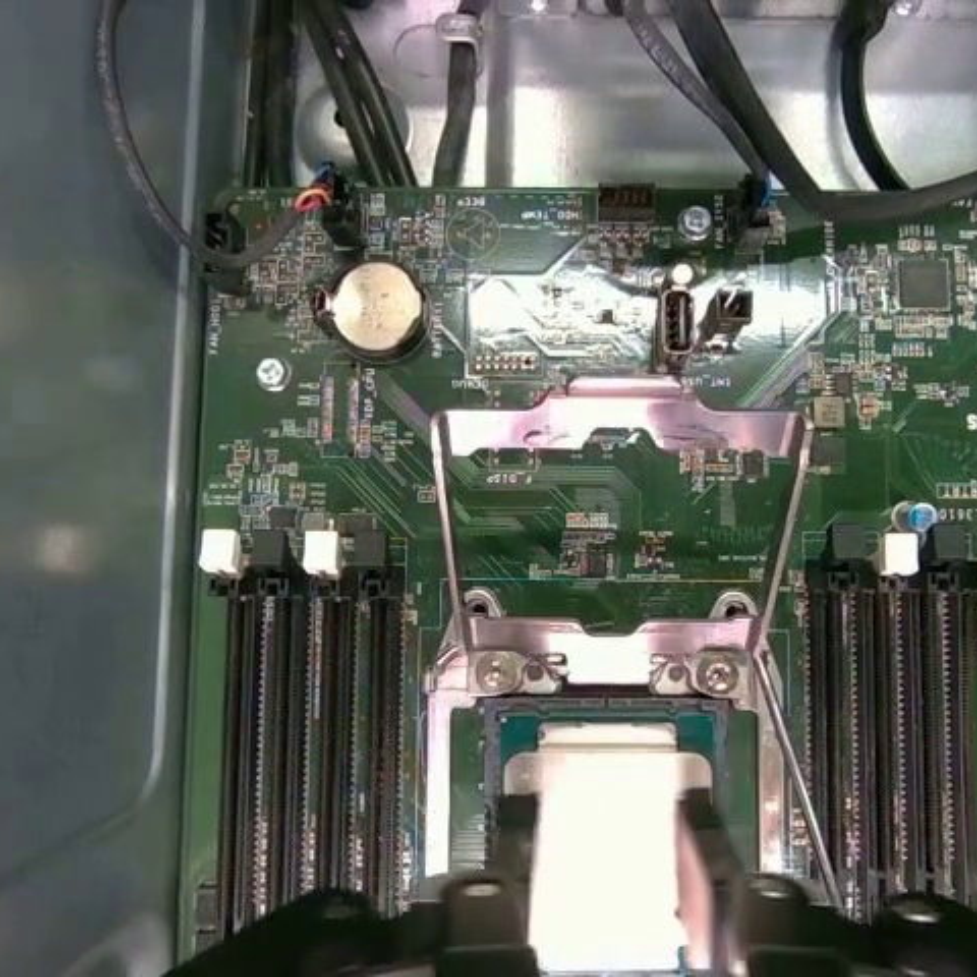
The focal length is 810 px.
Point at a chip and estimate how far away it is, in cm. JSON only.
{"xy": [925, 275], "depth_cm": 18.2}
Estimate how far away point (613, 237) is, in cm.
18.4
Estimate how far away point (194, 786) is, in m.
0.170
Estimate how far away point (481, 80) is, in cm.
20.3
